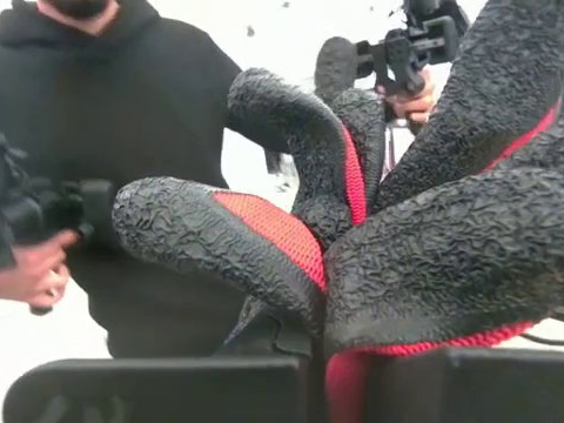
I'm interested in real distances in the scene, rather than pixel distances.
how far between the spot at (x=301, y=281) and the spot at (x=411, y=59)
64.3cm.
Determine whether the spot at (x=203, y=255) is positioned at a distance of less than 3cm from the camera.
No.
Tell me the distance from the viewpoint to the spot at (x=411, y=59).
61.9cm.
